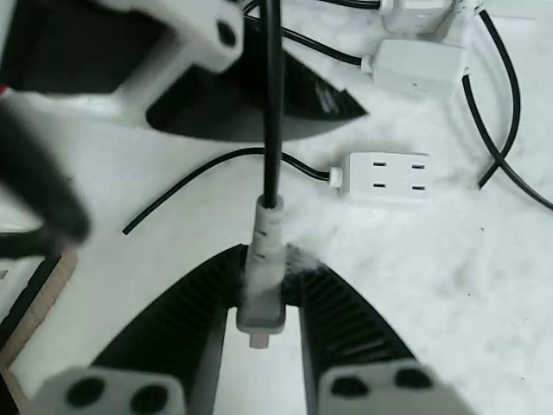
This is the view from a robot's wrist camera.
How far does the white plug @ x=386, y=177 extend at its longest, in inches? That's around 2.1 in.
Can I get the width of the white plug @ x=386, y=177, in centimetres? Around 2.7 cm, I'd say.
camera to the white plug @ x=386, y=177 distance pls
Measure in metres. Around 0.212 m.
